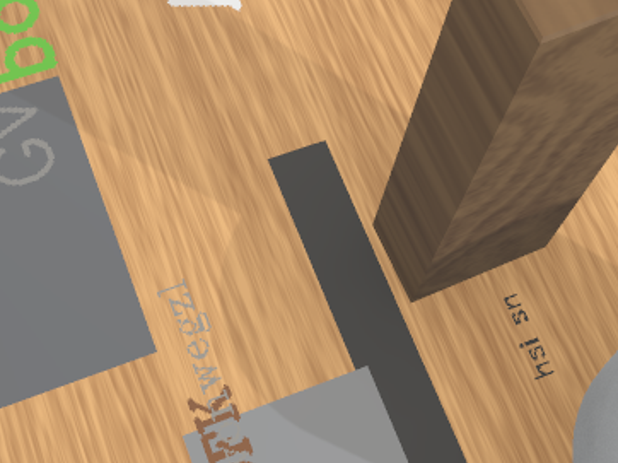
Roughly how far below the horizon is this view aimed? Approximately 68 degrees.
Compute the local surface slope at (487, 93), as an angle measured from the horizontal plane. Approximately 90 degrees.
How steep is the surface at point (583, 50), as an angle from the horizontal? Approximately 90 degrees.
